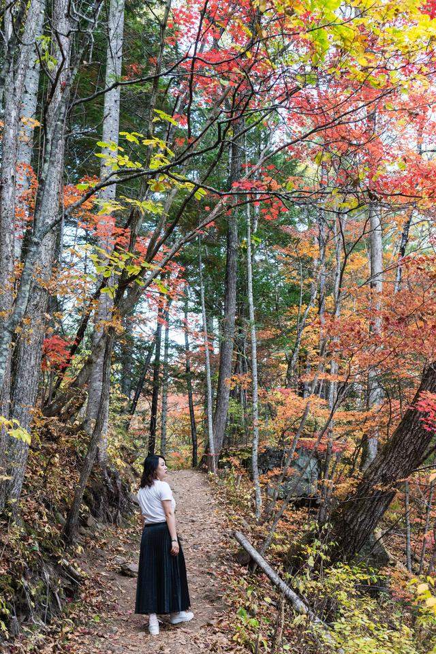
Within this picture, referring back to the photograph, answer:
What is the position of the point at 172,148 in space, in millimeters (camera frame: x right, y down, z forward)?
(-520, -2052, 4879)

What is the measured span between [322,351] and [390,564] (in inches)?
162

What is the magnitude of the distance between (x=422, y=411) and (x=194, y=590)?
4.12 m

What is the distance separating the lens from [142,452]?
14.7 metres

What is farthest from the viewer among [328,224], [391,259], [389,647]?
[391,259]

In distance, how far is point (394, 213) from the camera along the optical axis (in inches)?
395

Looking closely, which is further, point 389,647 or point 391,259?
point 391,259

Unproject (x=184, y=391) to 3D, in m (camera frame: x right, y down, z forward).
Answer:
(-1.45, 2.77, 18.28)

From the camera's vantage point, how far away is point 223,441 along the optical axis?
15.3 m

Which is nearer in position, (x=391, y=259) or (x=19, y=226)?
(x=19, y=226)

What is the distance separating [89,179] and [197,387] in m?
14.0

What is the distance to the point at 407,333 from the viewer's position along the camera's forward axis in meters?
7.14

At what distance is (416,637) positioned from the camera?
5855 millimetres

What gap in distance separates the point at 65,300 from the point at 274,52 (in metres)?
4.33

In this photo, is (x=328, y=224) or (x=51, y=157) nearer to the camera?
(x=51, y=157)

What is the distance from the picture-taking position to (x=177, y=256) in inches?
617

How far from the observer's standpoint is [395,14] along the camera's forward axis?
3502 mm

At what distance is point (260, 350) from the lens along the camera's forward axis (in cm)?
1722

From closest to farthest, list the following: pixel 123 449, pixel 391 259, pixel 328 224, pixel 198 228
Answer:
pixel 198 228 → pixel 328 224 → pixel 123 449 → pixel 391 259

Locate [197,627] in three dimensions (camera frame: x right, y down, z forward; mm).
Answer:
(-220, 3289, 4660)

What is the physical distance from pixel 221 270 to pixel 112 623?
45.8ft

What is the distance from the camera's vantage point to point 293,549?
7133 mm

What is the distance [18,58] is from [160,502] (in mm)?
4977
